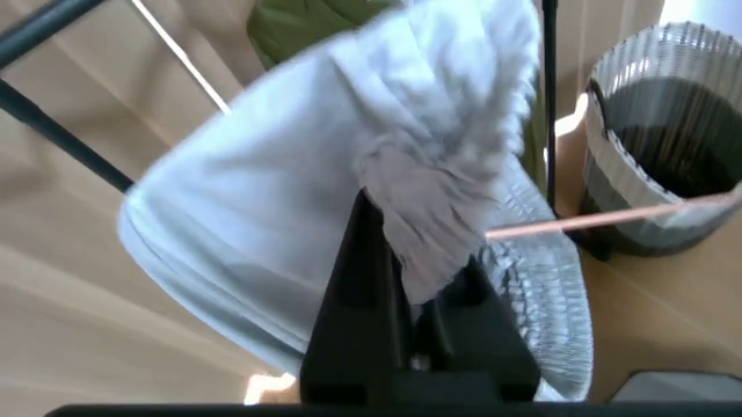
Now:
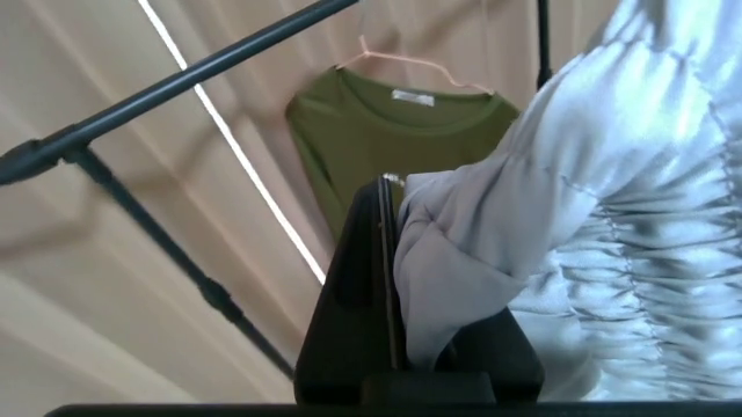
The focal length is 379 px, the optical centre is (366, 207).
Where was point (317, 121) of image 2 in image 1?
[282, 32]
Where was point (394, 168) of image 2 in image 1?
hidden
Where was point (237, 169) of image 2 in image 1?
[200, 97]
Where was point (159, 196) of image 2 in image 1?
[118, 132]
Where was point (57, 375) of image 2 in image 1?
[54, 320]
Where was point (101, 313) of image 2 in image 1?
[83, 259]
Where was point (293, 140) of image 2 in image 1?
[260, 59]
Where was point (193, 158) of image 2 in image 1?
[148, 86]
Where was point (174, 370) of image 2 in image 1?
[173, 307]
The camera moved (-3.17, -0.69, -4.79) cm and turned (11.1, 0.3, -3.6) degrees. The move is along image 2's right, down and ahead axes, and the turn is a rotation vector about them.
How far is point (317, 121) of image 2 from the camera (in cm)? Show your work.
Match in image 1: (282, 32)
Lens distortion: small
Without the rotation = (282, 32) rotated by (-11.1, -0.3, 3.6) degrees = (294, 110)
Disparity in x = 294 − 317 = -23 px
Pixels from centre = 294 − 366 = -72 px
Depth = (focal length × move right − pixels from centre × move ahead) ÷ disparity = (379 × (-3.17) − (-72) × (-4.79)) ÷ (-23) = (-1201.43 − 344.88) ÷ (-23) = -1546.31 ÷ (-23) = 67.2 cm
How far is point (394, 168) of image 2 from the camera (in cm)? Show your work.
Match in image 1: hidden, so can't triangulate
Depth ≈ 65.8 cm
